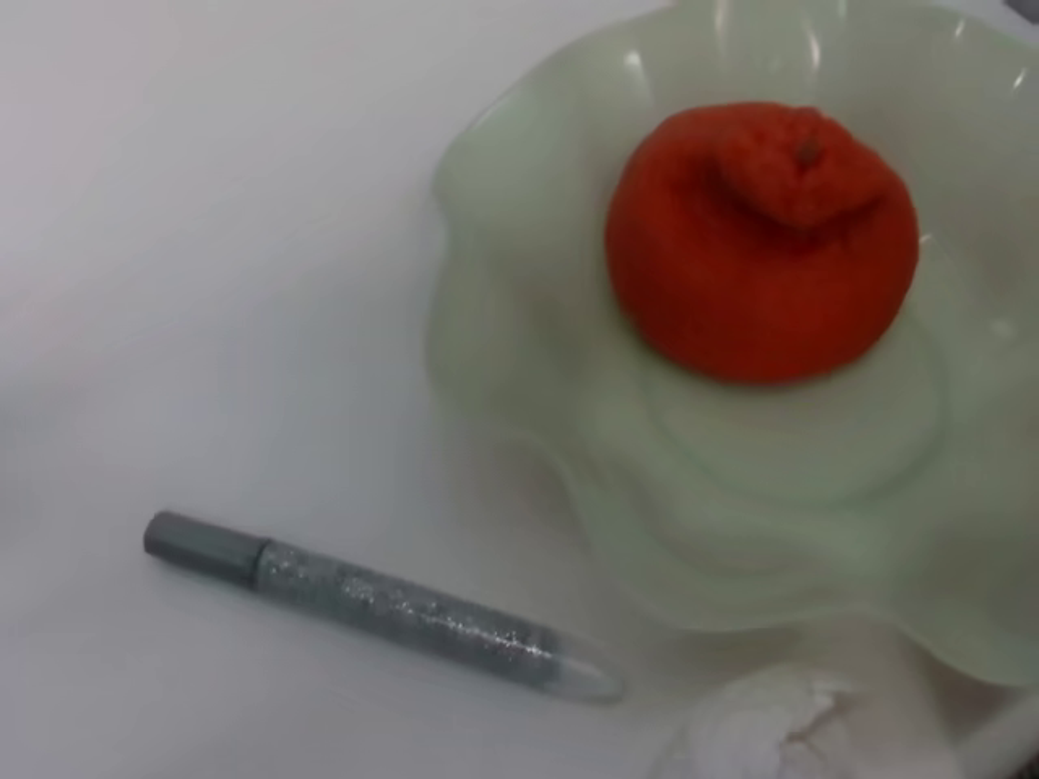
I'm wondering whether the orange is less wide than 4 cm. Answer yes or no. no
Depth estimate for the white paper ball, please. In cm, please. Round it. roughly 24 cm
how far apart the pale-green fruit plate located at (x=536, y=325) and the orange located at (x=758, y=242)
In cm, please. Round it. roughly 7 cm
